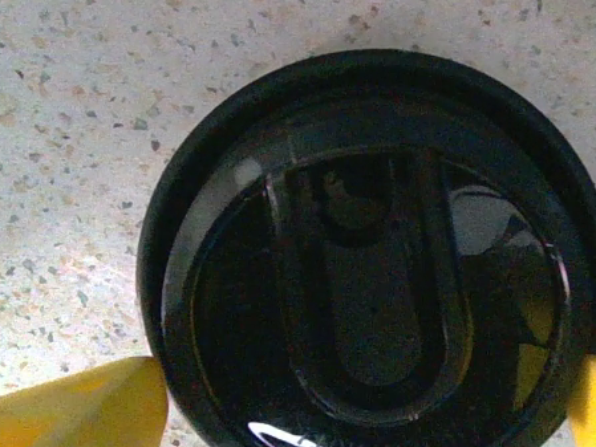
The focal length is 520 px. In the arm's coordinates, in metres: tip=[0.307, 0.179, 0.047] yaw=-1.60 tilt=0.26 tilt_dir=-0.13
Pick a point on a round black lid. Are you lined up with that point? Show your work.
Round black lid: at (371, 277)
Spot straight below the gripper: (366, 383)
Offset right in the image: about 0.000 m
Offset up in the image: about 0.023 m
Image right, in the arm's axes = (cos(yaw), sin(yaw)) = (cos(-1.60), sin(-1.60)) = (-0.029, -1.000)
Image up, in the arm's axes = (-sin(yaw), cos(yaw)) = (1.000, -0.029)
Move = offset right * image right + offset up * image up = 0.000 * (-0.029, -1.000) + 0.023 * (1.000, -0.029) = (0.023, -0.001) m
Target = tip + move = (0.307, 0.179) + (0.023, -0.001) = (0.330, 0.178) m
Distance to move = sqrt(0.023^2 + (-0.001)^2) = 0.023 m
Lined up (within 0.02 m)? 0.023 >= 0.02, so no
